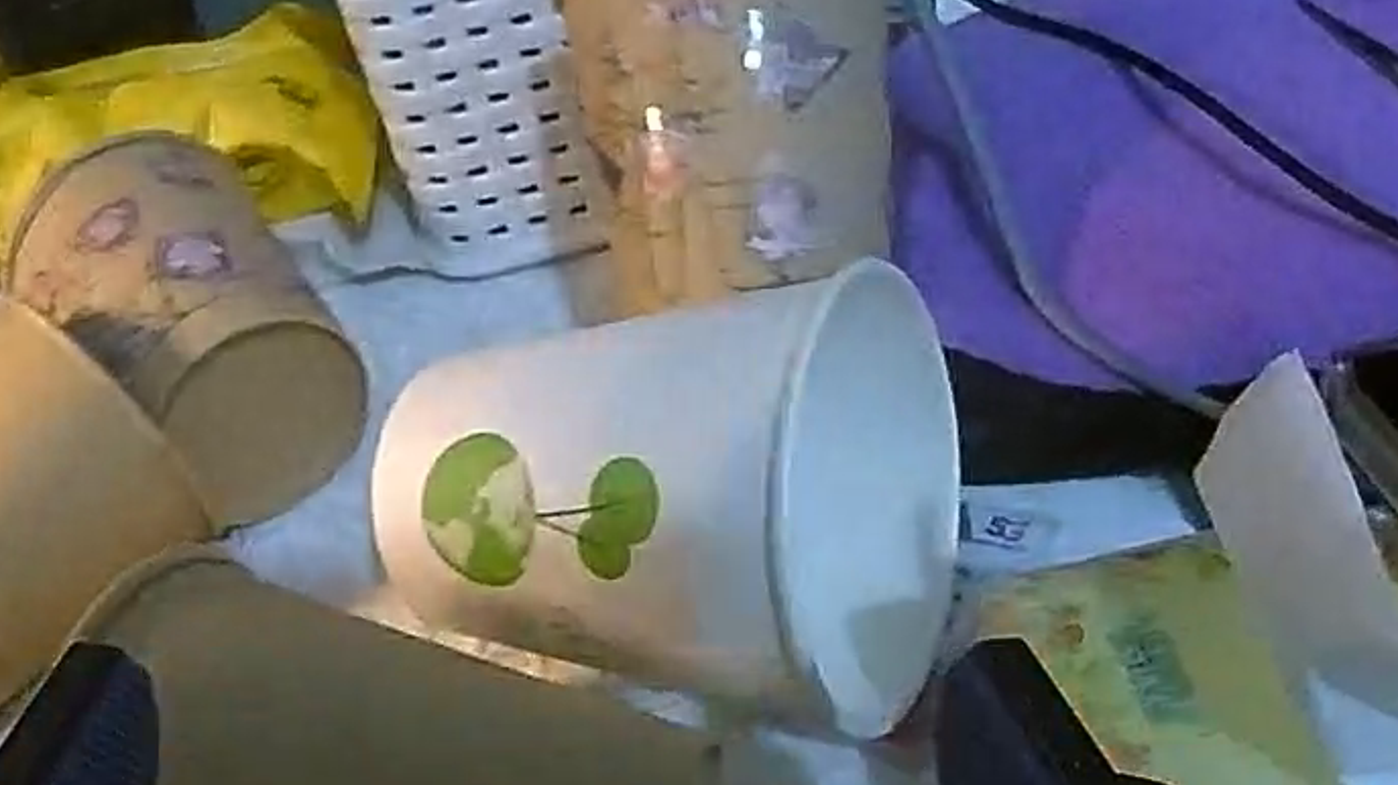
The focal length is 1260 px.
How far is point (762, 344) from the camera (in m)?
0.172
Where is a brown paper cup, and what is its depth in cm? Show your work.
Location: (719, 37)
Edges: (588, 131), (881, 72)
Apparent span = √((881 - 588)² + (131 - 72)²) = 299 px
Physical span ≈ 6.0 cm
Depth = focal length × physical span / apparent span = 1260 × 6.0 / 299 = 25.3 cm
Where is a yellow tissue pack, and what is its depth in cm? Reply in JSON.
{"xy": [277, 92], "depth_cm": 32.8}
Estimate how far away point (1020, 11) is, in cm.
29.5
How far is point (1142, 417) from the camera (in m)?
0.220
